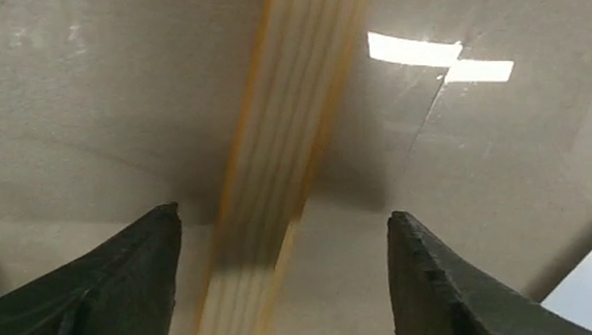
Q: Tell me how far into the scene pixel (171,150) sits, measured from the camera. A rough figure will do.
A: approximately 143 millimeters
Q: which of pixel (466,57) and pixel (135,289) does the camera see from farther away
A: pixel (466,57)
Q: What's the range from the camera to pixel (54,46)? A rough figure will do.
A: approximately 126 millimeters
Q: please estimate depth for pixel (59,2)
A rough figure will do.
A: approximately 121 millimeters
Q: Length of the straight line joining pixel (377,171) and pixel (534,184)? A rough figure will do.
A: approximately 43 millimeters
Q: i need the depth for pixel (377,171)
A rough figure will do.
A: approximately 150 millimeters
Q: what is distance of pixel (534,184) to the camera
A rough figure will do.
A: approximately 156 millimeters
